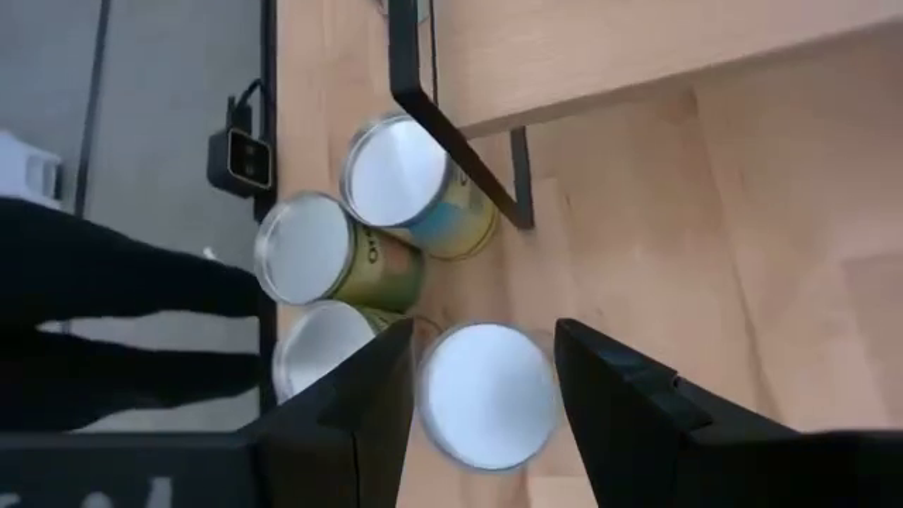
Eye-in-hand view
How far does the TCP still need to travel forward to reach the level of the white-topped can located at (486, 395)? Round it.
7 centimetres.

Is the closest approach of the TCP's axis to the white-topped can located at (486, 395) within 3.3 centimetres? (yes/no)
No.

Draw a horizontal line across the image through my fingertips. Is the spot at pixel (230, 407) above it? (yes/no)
No.

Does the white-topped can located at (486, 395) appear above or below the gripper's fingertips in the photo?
Below.

